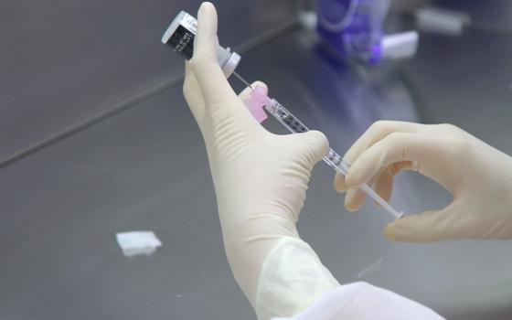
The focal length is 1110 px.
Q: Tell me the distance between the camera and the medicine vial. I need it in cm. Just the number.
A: 70.9
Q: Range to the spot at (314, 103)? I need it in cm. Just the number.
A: 96.2
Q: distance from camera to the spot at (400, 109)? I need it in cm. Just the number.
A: 95.1
